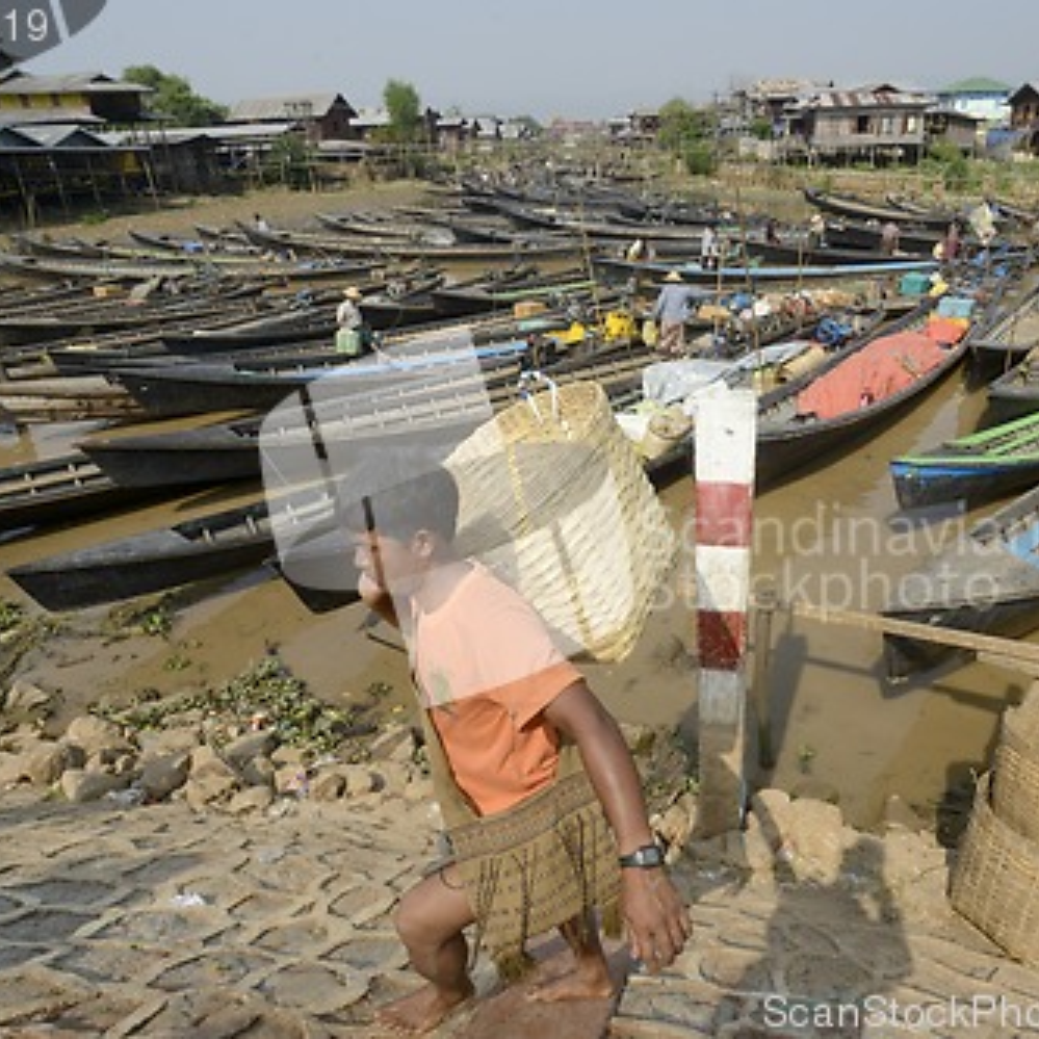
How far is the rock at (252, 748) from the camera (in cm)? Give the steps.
Opposite edges: (221, 756), (273, 739)
Real span ≈ 37.6 cm
Apparent span = √((273 - 221)² + (756 - 739)²) = 55 px
Focal length ≈ 830 px
Distance = focal length · real span / apparent span = 830 · 37.6 / 55 = 567.4 cm
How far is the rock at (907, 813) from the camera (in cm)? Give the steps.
Opposite edges: (884, 821), (931, 821)
Real span ≈ 31.1 cm
Apparent span = 931 - 884 = 47 px
Distance = focal length · real span / apparent span = 830 · 31.1 / 47 = 549.2 cm
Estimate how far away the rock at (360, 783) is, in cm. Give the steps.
Opposite edges: (343, 780), (382, 780)
Real span ≈ 24.3 cm
Apparent span = 382 - 343 = 39 px
Distance = focal length · real span / apparent span = 830 · 24.3 / 39 = 517.2 cm
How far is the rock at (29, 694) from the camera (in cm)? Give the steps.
Opposite edges: (5, 697), (53, 697)
Real span ≈ 37.5 cm
Apparent span = 53 - 5 = 48 px
Distance = focal length · real span / apparent span = 830 · 37.5 / 48 = 648.4 cm
